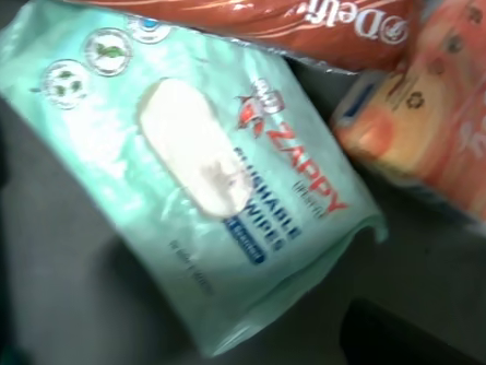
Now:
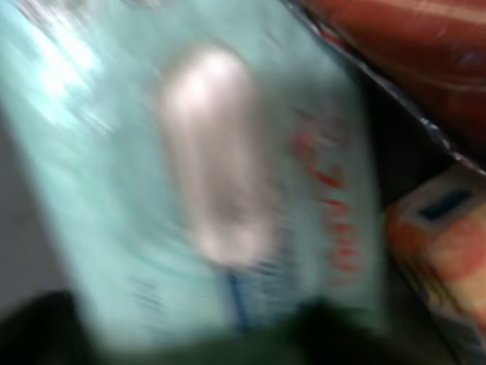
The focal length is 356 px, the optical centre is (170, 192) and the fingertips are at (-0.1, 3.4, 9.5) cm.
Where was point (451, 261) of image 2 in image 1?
[372, 141]
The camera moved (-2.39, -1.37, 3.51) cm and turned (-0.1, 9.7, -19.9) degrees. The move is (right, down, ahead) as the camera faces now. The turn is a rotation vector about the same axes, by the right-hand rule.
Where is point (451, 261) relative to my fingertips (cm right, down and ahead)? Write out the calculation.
Match in image 1: (372, 141)
Lens distortion: small
With the camera's turn undone = (372, 141) rotated by (0.1, -9.7, 19.9) degrees = (304, 201)
Disparity in x = 304 - 451 = -147 px
Pixels from centre = 304 - 170 = 134 px
Depth = (focal length * move right - pixels from centre * move ahead) / disparity = (356 * (-2.39) - 134 * 3.51) / (-147) = (-850.84 - 470.34) / (-147) = -1321.18 / (-147) = 9.0 cm
Right of the camera = (x - centre x) * depth / focal length = (451 - 170) * 9.0 / 356 = 7.1 cm
Down from the camera = (y - centre y) * depth / focal length = (261 - 192) * 9.0 / 356 = 1.7 cm
From the fingertips = (right, down, depth) - fingertips = (7.1, 1.7, 9.0) - (-0.1, 3.4, 9.5) = (7.2, -1.7, -0.5) cm
Between the fingers? no
